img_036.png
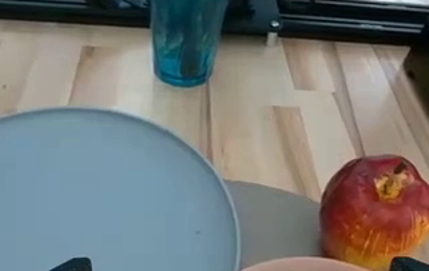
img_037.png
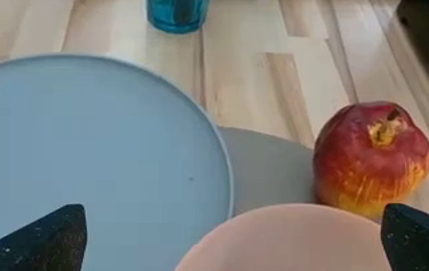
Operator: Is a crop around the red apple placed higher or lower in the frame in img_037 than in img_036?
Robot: Higher.
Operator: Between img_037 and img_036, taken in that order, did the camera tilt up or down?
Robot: Up.
